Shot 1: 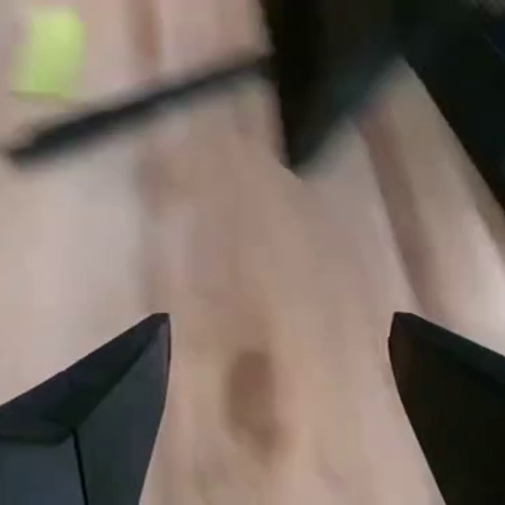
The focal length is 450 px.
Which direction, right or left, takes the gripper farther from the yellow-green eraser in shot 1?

right

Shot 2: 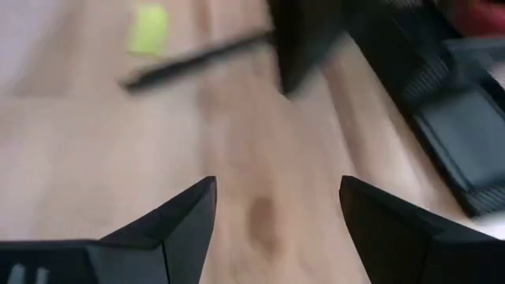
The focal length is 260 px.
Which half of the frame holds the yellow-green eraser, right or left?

left

